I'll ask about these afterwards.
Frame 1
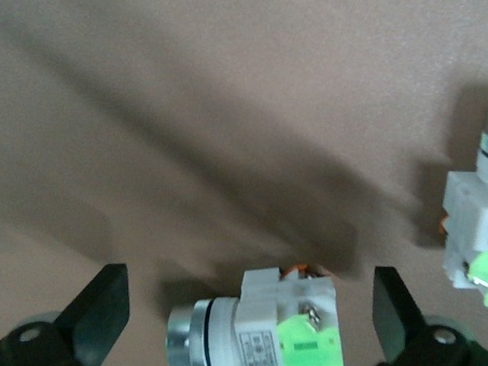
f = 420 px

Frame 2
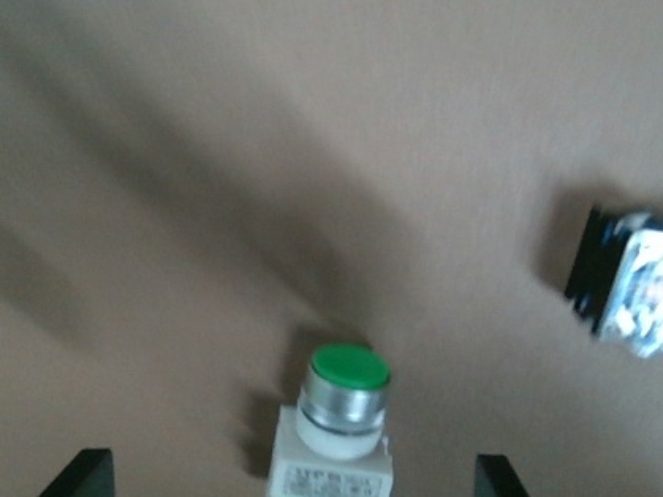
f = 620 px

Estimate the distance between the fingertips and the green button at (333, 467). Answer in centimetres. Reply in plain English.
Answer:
About 2.3 centimetres.
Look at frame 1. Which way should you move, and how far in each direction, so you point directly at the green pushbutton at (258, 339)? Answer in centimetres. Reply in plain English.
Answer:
About 0.4 centimetres right and 0.5 centimetres down.
